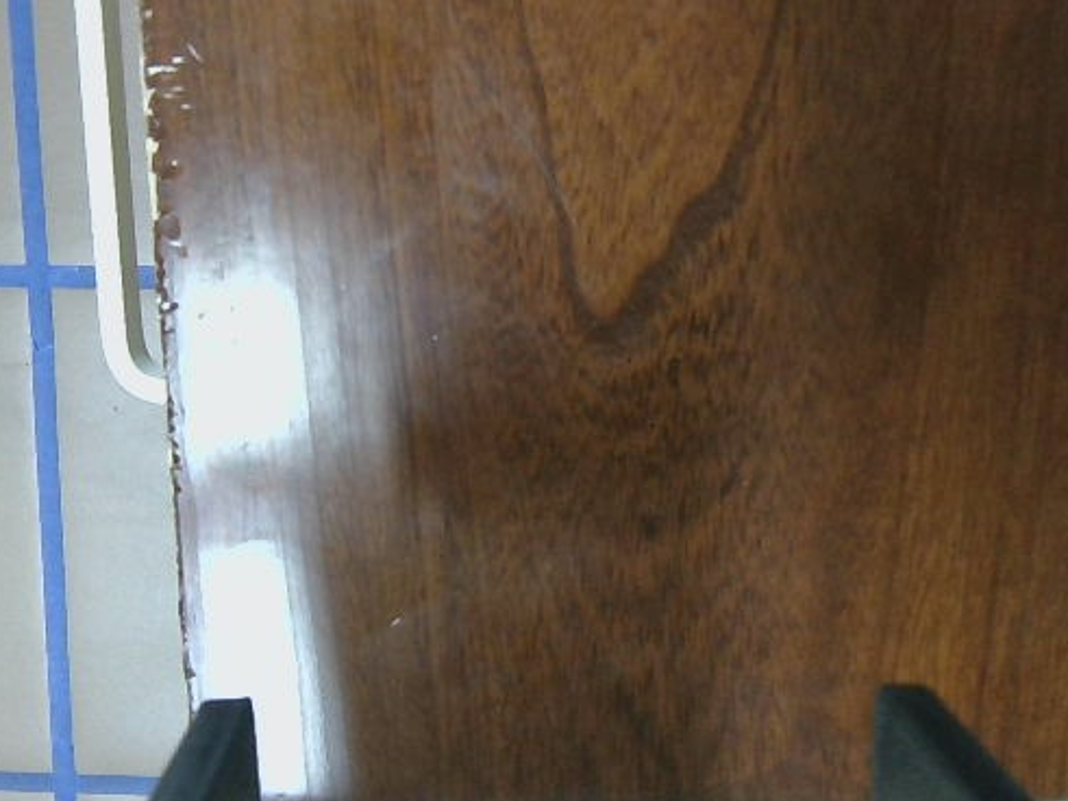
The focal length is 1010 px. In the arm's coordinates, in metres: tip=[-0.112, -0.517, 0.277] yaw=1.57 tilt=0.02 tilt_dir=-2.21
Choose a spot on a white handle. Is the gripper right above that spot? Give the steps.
White handle: at (107, 112)
Spot straight below the gripper: (540, 564)
Gap right in the image ≈ -0.115 m
Gap up in the image ≈ 0.114 m
Image right, in the arm's axes = (cos(yaw), sin(yaw)) = (cos(1.57), sin(1.57)) = (0.001, 1.000)
Image up, in the arm's axes = (-sin(yaw), cos(yaw)) = (-1.000, 0.001)
Move = gap right × image right + gap up × image up = -0.115 × (0.001, 1.000) + 0.114 × (-1.000, 0.001) = (-0.114, -0.115) m
New position = tip + move = (-0.112, -0.517) + (-0.114, -0.115) = (-0.226, -0.632) m
Distance to move = √((-0.114)² + (-0.115)²) = 0.162 m
Lined up (within 0.02 m)? 0.162 ≥ 0.02, so no
